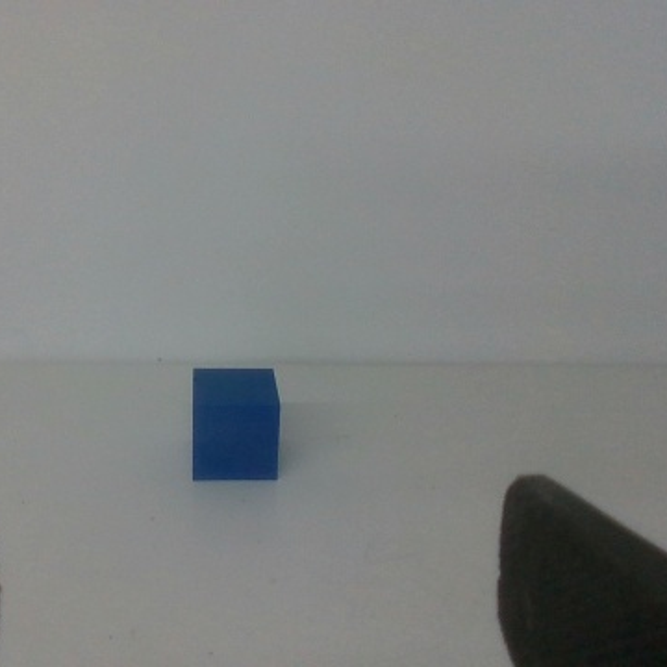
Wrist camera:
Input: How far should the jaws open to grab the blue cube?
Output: Approx. 49 millimetres
